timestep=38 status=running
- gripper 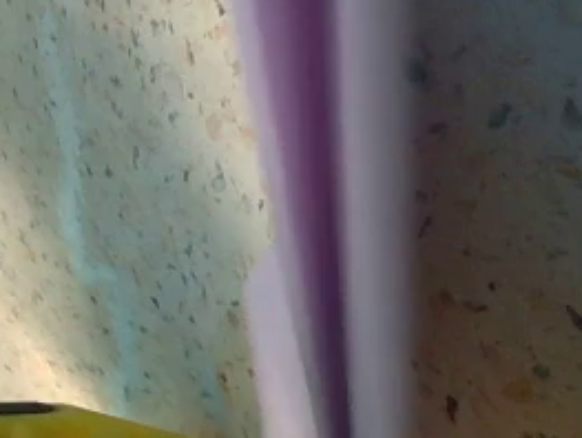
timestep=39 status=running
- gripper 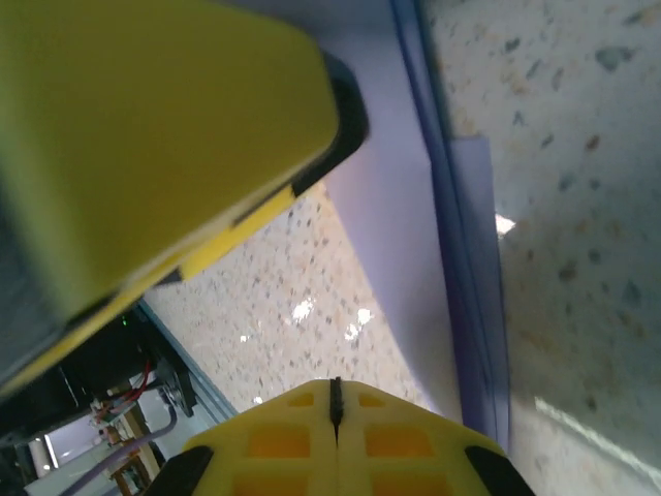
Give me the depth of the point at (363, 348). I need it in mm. 130 millimetres, roughly.
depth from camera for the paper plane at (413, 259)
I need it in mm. That's 99 millimetres.
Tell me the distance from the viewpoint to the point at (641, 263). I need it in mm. The point at (641, 263) sits about 62 millimetres away.
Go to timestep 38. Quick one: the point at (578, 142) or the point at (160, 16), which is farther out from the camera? Looks like the point at (160, 16).
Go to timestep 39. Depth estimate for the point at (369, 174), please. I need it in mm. About 99 millimetres.
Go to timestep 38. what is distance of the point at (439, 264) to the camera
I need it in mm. Around 103 millimetres.
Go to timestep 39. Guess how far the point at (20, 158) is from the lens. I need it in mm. Approximately 36 millimetres.
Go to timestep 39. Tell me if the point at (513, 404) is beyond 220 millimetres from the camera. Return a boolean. false
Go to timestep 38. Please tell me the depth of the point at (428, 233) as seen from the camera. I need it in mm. The point at (428, 233) sits about 103 millimetres away.
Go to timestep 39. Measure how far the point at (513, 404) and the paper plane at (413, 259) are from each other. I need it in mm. About 40 millimetres, straight-line.
